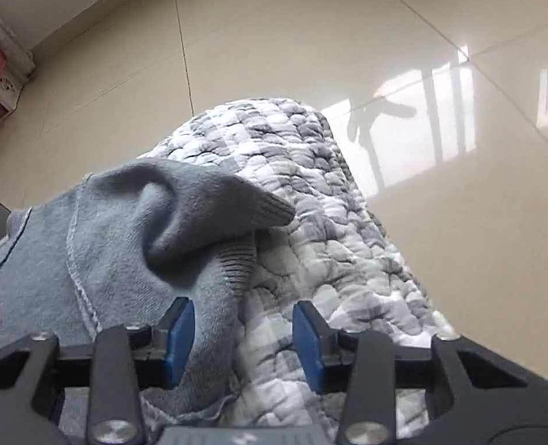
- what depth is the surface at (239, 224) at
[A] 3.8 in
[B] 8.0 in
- B
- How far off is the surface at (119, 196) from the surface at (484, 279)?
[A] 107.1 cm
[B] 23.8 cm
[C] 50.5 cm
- C
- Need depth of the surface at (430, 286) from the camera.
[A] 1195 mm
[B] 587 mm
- B
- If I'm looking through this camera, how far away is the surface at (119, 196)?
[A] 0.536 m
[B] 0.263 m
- B
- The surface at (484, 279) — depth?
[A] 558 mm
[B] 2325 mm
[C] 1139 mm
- A
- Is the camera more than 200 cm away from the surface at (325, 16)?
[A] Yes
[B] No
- B
